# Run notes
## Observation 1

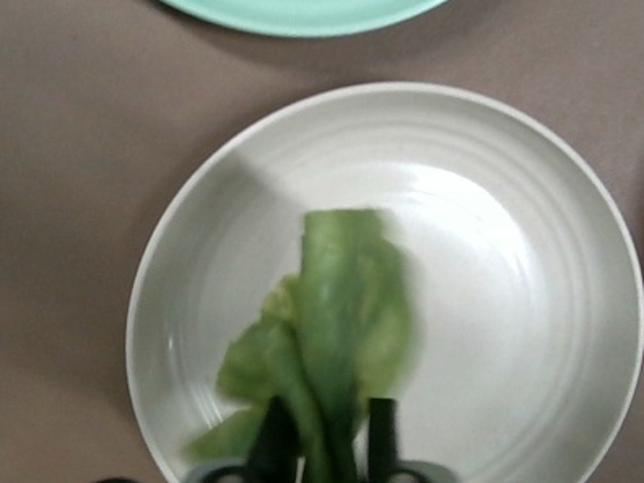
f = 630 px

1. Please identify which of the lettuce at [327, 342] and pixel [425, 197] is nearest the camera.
lettuce at [327, 342]
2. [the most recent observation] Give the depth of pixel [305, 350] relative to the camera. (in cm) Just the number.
14
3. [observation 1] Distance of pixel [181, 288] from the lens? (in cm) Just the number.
23
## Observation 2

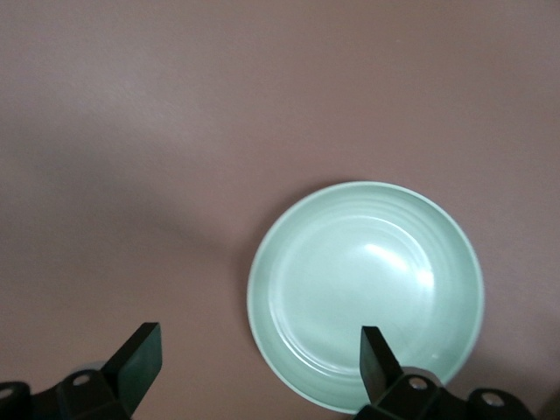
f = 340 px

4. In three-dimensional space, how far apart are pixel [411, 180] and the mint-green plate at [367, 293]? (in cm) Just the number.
11
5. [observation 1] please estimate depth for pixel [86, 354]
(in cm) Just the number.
26
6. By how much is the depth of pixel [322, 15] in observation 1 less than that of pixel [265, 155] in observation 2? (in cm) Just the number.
10
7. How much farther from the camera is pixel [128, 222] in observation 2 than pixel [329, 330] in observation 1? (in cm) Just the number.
17
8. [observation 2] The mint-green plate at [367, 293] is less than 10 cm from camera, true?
no
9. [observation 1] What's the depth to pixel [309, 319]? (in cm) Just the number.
14
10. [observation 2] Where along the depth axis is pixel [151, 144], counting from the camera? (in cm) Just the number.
31
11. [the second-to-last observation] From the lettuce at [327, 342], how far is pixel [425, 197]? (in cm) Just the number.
12
